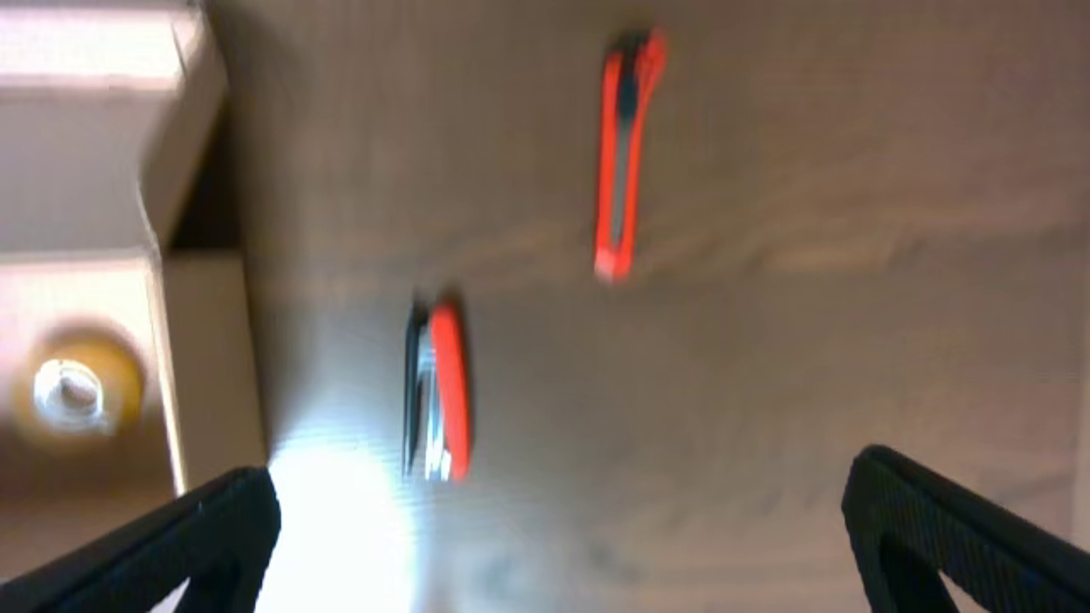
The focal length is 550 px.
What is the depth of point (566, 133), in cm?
34.6
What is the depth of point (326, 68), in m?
0.319
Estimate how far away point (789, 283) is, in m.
0.383
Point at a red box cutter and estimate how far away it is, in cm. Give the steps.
Position in the image: (436, 383)
Opposite edges: (406, 390), (467, 392)
Apparent size = sqrt((467 - 406)**2 + (392 - 390)**2) = 61 px
Real size ~ 3.8 cm
Distance from the camera = focal length * real size / apparent size = 550 * 3.8 / 61 = 34.3 cm
